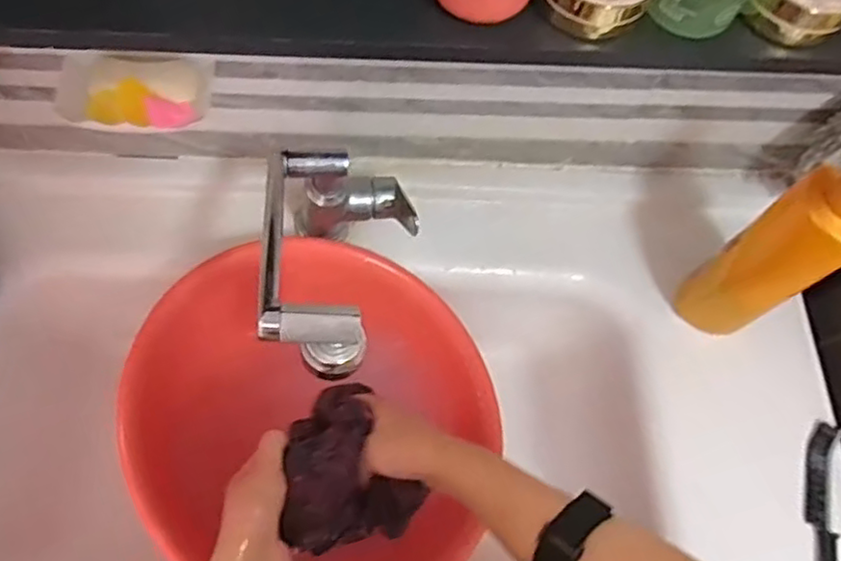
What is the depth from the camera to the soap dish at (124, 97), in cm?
56.8
